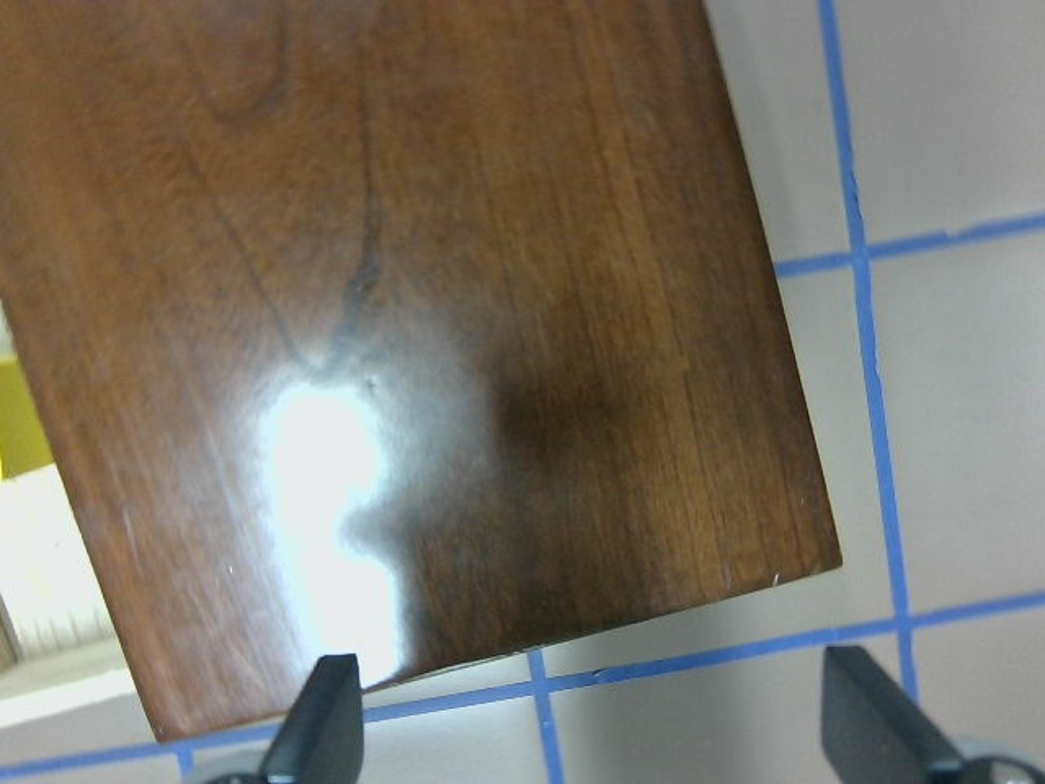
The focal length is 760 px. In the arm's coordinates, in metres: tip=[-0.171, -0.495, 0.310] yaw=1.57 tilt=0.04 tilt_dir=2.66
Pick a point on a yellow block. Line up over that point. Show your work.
Yellow block: at (20, 445)
Spot straight below the gripper: (557, 527)
Gap right in the image: about -0.222 m
Gap up in the image: about 0.028 m
Image right, in the arm's axes = (cos(yaw), sin(yaw)) = (cos(1.57), sin(1.57)) = (0.001, 1.000)
Image up, in the arm's axes = (-sin(yaw), cos(yaw)) = (-1.000, 0.001)
Move = gap right * image right + gap up * image up = -0.222 * (0.001, 1.000) + 0.028 * (-1.000, 0.001) = (-0.028, -0.222) m
New position = tip + move = (-0.171, -0.495) + (-0.028, -0.222) = (-0.199, -0.717) m
Length of the move = sqrt((-0.028)^2 + (-0.222)^2) = 0.224 m
Lined up before the move (within 0.02 m)? 0.224 >= 0.02, so no
